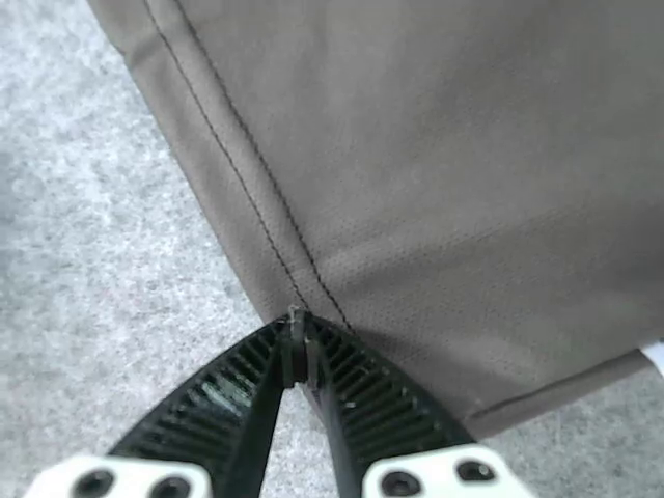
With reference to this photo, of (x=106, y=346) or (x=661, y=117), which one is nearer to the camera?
(x=661, y=117)

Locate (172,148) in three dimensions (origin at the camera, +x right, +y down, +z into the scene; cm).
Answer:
(-3.7, -2.4, 11.8)

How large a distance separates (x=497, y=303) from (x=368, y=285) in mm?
32

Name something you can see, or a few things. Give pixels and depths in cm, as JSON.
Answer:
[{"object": "shirt", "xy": [436, 187], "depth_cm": 11.4}]

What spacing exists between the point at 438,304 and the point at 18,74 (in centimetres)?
12.0

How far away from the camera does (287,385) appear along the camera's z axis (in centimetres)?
11.2

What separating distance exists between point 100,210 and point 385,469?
3.72 inches

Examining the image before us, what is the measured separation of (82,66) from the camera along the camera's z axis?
0.117 metres

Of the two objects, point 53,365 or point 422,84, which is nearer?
point 422,84

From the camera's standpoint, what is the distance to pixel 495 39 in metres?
0.108

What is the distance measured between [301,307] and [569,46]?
87 mm

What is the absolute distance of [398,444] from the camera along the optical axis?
0.263 feet

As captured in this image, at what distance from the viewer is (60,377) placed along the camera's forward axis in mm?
131

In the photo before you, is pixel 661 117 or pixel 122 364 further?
pixel 122 364

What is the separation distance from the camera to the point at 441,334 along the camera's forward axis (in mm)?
118

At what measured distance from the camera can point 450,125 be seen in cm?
11.2

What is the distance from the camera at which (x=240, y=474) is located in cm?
8.1

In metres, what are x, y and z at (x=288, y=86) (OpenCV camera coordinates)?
(-0.008, -0.038, 0.113)
